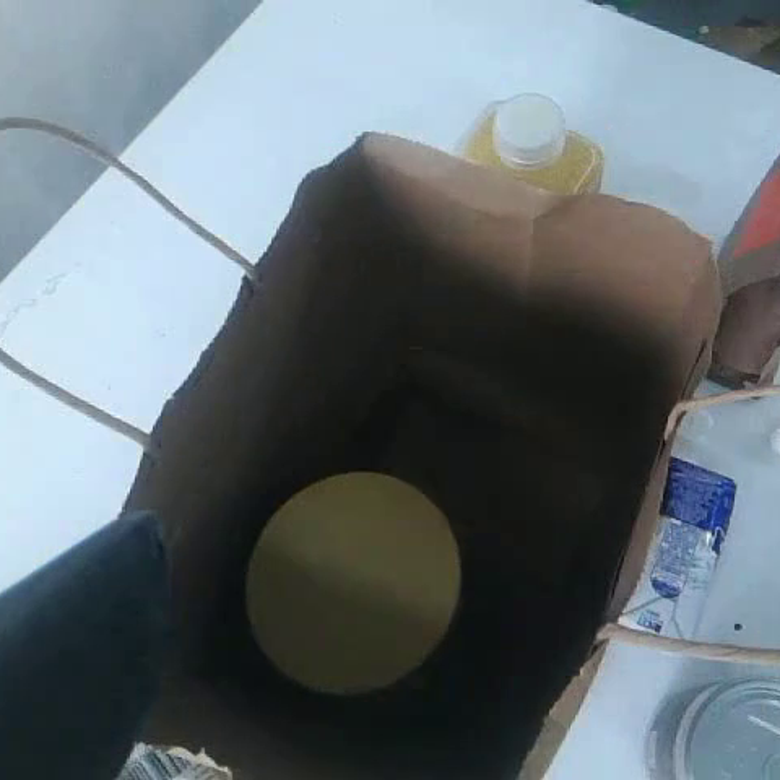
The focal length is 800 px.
forward reach from the fingertips to the jar near (355, 582) - 0.183 meters.
L/R offset from the fingertips to the jar near (355, 582) - Left: 0.052 meters.
